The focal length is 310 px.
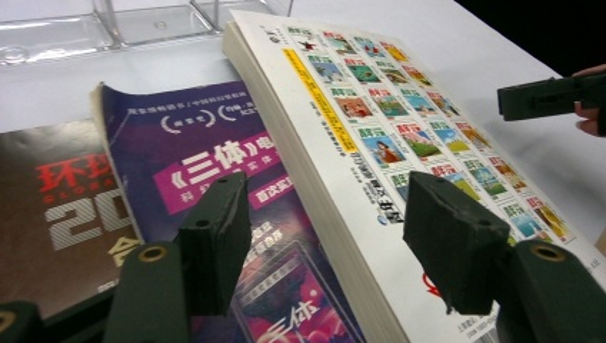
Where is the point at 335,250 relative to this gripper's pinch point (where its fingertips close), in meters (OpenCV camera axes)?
(0.006, 0.030, 0.032)

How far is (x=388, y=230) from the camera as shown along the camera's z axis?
0.144 meters

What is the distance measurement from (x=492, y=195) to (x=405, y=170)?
0.204 feet

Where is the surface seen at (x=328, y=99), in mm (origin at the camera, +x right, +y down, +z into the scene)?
(16, -45, 194)

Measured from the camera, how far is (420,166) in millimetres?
183

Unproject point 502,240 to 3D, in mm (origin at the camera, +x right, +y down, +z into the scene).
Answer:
(43, 15, 67)

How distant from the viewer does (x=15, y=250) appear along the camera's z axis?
0.434 feet

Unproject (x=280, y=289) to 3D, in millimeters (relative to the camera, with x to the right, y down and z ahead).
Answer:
(-10, 51, 135)

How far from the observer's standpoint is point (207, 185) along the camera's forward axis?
15.6cm

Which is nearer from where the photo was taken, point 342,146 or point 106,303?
point 106,303

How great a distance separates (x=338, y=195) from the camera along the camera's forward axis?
0.484 feet

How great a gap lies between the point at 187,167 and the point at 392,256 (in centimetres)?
10.8

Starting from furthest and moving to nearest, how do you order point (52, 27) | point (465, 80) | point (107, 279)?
point (465, 80)
point (52, 27)
point (107, 279)

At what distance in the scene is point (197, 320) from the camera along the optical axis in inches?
4.39

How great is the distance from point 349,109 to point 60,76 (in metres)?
0.188

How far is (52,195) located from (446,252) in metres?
0.174

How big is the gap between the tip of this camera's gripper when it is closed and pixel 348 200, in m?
0.036

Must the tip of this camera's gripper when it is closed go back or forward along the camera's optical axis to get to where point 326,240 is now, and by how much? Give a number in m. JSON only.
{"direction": "forward", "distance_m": 0.037}

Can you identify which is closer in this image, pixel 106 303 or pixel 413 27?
pixel 106 303

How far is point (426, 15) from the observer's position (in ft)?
1.362

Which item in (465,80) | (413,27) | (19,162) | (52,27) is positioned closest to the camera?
(19,162)

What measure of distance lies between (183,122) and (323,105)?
8.2 cm

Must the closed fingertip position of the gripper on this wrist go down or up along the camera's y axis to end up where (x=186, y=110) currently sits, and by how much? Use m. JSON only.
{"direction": "up", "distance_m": 0.043}

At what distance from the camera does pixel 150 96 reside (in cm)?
18.0

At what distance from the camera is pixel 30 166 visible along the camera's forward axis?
15.6 centimetres

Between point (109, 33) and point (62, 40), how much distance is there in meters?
0.031

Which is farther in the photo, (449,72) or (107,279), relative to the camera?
(449,72)
